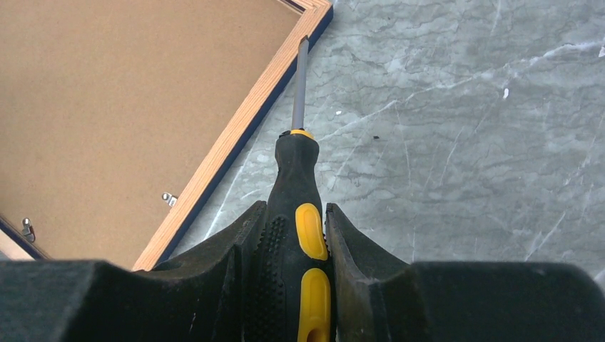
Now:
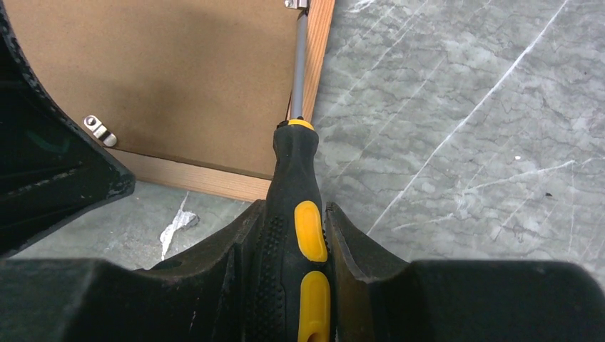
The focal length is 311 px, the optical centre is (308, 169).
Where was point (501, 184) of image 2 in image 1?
[327, 139]
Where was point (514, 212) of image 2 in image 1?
[346, 161]
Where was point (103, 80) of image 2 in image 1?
[31, 141]
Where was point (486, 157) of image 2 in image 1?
[309, 119]
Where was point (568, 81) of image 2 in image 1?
[373, 31]
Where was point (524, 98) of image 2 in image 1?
[333, 59]
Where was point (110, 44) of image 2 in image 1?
[30, 118]
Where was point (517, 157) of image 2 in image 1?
[338, 112]
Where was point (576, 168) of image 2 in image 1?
[400, 106]
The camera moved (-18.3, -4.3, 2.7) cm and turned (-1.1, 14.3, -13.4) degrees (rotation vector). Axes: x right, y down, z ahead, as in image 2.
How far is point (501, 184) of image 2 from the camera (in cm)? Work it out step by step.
Same point in image 1: (327, 139)
Lens distortion: small
Without the rotation = (327, 139) rotated by (1.1, -14.3, 13.4) degrees = (257, 129)
Shift in x = 257 − 501 = -244 px
Pixels from centre = 257 − 308 = -51 px
Depth = (focal length × move right − pixels from centre × move ahead) / shift = (311 × (-18.3) − (-51) × 2.7) / (-244) = (-5691.3 − (-137.7)) / (-244) = -5553.6 / (-244) = 22.8 cm
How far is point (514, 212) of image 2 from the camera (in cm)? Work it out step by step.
Same point in image 1: (346, 161)
Lens distortion: small
Without the rotation = (346, 161) rotated by (1.1, -14.3, 13.4) degrees = (270, 155)
Shift in x = 270 − 514 = -244 px
Pixels from centre = 270 − 308 = -38 px
Depth = (focal length × move right − pixels from centre × move ahead) / shift = (311 × (-18.3) − (-38) × 2.7) / (-244) = (-5691.3 − (-102.6)) / (-244) = -5588.7 / (-244) = 22.9 cm
